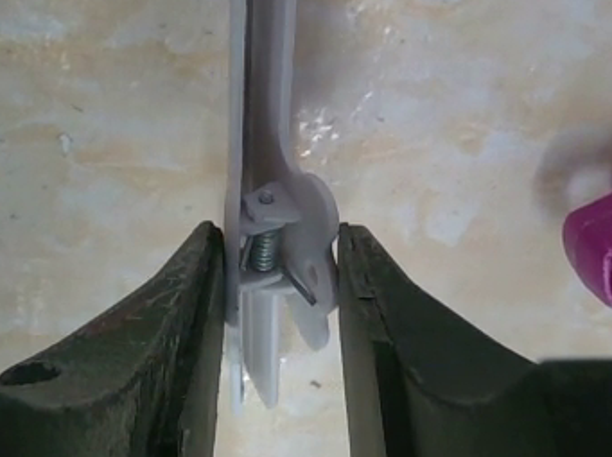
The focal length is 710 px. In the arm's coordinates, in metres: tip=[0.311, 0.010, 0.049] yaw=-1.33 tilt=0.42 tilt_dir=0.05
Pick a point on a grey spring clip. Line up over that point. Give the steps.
Grey spring clip: pixel (270, 244)
Where the gripper would land: (289, 235)
Error right in the image ≈ -0.005 m
Error up in the image ≈ 0.002 m
Image right, in the arm's axes = (cos(yaw), sin(yaw)) = (cos(-1.33), sin(-1.33)) = (0.238, -0.971)
Image up, in the arm's axes = (-sin(yaw), cos(yaw)) = (0.971, 0.238)
Move = error right × image right + error up × image up = -0.005 × (0.238, -0.971) + 0.002 × (0.971, 0.238) = (0.001, 0.005) m
Target = tip + move = (0.311, 0.010) + (0.001, 0.005) = (0.312, 0.015) m
Distance to move = √(0.001² + 0.005²) = 0.005 m
Lined up before the move (within 0.02 m)? 0.005 < 0.02, so yes
